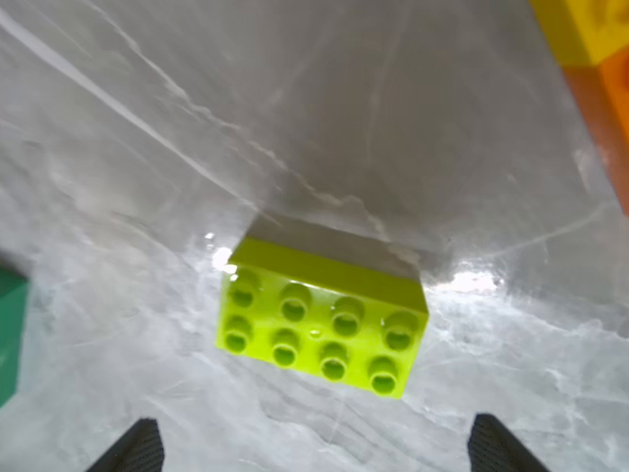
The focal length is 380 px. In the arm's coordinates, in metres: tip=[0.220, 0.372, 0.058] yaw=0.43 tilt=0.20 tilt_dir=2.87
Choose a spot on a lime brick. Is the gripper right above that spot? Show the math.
Lime brick: pixel (318, 316)
Spot straight below the gripper: (321, 367)
Error right in the image ≈ -0.001 m
Error up in the image ≈ 0.017 m
Image right, in the arm's axes = (cos(yaw), sin(yaw)) = (cos(0.43), sin(0.43)) = (0.909, 0.417)
Image up, in the arm's axes = (-sin(yaw), cos(yaw)) = (-0.417, 0.909)
Move = error right · image right + error up · image up = -0.001 · (0.909, 0.417) + 0.017 · (-0.417, 0.909) = (-0.008, 0.015) m
Target = tip + move = (0.220, 0.372) + (-0.008, 0.015) = (0.212, 0.387) m
Distance to move = √((-0.008)² + 0.015²) = 0.017 m
Lined up (within 0.02 m)? 0.017 < 0.02, so yes
